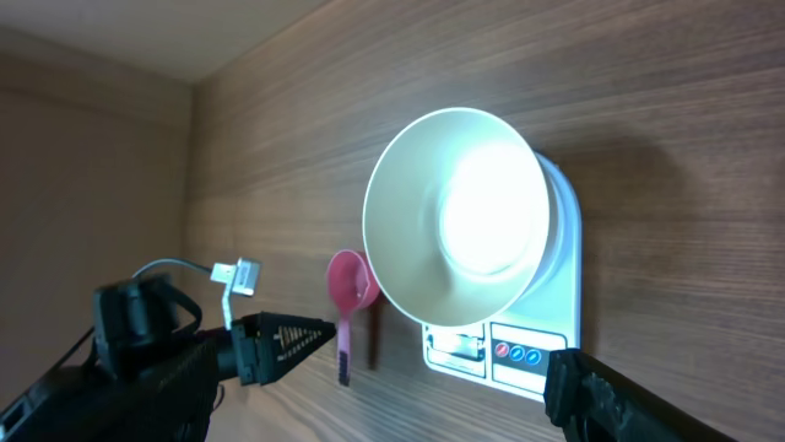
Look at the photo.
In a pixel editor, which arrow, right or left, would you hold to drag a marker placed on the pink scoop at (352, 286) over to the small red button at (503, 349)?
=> right
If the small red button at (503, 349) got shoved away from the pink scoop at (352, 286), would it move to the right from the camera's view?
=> yes
